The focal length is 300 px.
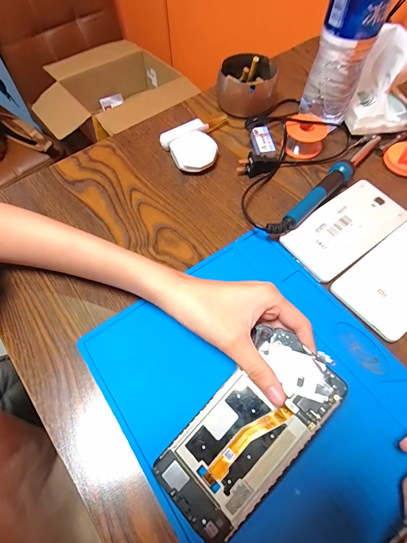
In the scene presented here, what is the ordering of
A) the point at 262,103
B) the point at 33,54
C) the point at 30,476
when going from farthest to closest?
the point at 33,54, the point at 262,103, the point at 30,476

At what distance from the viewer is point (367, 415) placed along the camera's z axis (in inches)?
9.87

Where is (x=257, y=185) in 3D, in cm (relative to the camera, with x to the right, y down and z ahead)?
(6.8, -10.9, 38.3)

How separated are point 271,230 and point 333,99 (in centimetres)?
21.9

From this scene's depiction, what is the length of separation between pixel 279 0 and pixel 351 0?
1246 mm

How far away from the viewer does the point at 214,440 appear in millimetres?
233

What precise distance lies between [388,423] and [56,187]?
435 mm

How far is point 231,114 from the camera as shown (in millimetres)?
461

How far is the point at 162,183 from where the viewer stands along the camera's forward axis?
15.41 inches

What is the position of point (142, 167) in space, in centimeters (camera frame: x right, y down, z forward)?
(-8.3, -14.1, 40.8)

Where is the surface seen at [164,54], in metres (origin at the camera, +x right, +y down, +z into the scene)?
(-0.153, -0.848, 1.183)

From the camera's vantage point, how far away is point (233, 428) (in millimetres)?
234

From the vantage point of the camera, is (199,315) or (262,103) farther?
(262,103)

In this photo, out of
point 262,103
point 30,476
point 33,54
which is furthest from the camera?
point 33,54

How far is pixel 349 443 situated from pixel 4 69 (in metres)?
1.427

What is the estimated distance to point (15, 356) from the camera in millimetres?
286

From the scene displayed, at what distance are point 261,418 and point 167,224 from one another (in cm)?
22.6

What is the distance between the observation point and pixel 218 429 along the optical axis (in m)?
0.236

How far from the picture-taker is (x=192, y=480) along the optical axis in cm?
22.5

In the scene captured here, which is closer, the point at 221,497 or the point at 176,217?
the point at 221,497

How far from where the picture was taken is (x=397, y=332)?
28.1 centimetres

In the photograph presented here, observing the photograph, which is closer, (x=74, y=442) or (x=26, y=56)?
(x=74, y=442)

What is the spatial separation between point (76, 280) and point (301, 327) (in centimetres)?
23.2
